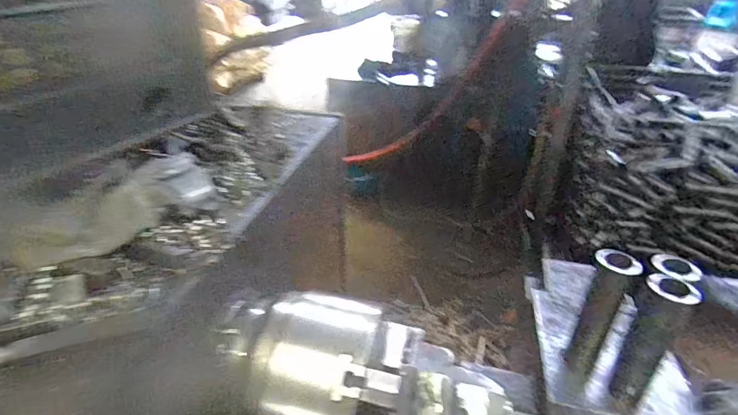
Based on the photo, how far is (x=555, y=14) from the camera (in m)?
2.384

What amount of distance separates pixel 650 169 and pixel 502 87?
74.7cm

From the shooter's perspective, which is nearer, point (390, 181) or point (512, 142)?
point (512, 142)

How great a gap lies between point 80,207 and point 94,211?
0.045ft

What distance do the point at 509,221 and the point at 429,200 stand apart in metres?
0.430

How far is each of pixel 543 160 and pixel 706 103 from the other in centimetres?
75.9

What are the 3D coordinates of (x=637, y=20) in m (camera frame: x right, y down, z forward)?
(1.406, -0.988, 2.367)

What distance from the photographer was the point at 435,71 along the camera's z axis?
2.430 m

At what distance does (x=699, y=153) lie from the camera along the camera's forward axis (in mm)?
1787

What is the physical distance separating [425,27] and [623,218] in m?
1.424

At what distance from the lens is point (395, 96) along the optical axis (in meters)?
2.444

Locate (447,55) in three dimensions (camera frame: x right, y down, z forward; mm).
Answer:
(428, -843, 2404)

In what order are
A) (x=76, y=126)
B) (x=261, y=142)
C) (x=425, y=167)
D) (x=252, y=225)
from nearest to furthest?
(x=76, y=126) < (x=252, y=225) < (x=261, y=142) < (x=425, y=167)

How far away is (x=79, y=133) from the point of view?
1.465 feet

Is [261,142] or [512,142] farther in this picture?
[512,142]

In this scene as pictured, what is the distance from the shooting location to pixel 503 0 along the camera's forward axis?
2.289 m

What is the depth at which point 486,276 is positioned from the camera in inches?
83.46

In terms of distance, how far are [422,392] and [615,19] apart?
2539 millimetres

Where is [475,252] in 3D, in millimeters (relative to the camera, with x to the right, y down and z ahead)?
(516, 220, 2192)

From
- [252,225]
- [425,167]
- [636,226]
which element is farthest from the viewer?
[425,167]

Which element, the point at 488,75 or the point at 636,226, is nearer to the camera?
the point at 636,226

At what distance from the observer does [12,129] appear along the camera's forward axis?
39.8 centimetres

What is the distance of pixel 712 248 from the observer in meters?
1.898
